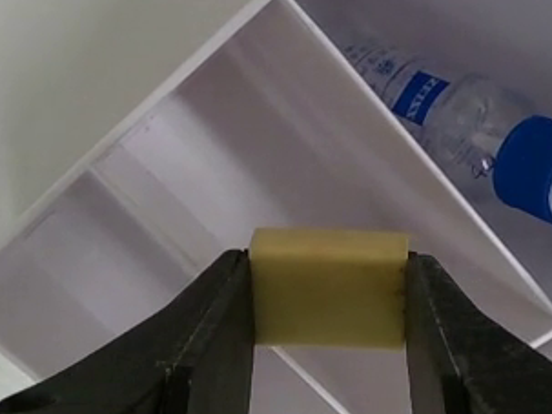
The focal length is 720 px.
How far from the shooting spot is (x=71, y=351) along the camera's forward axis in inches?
8.10

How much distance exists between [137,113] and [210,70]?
96 millimetres

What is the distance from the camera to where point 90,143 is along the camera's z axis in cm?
24.1

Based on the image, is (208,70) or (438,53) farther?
(208,70)

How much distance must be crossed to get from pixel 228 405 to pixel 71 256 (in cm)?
14.4

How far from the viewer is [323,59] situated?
0.140 meters

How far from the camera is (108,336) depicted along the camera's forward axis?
0.812 feet

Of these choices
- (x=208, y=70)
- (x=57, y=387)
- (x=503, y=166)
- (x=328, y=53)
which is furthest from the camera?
(x=208, y=70)

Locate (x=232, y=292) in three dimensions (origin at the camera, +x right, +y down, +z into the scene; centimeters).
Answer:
(-0.7, 1.4, 11.9)

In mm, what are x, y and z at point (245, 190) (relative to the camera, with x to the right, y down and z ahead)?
(-10, -6, 249)

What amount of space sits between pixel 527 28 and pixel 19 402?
0.408 feet

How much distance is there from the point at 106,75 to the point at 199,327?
0.508ft

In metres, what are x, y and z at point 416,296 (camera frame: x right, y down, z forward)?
(0.024, 0.015, 0.122)

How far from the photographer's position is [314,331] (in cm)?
14.8

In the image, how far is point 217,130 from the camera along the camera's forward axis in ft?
0.801

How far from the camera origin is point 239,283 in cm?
12.5

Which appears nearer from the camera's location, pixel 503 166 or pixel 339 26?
pixel 503 166

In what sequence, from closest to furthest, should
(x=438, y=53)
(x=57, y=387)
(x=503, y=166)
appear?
(x=57, y=387) < (x=503, y=166) < (x=438, y=53)

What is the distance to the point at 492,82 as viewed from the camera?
0.173m

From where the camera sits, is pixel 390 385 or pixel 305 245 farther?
pixel 390 385

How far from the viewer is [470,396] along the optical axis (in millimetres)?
74

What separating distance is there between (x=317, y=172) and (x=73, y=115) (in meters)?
0.082

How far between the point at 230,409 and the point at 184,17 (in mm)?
159
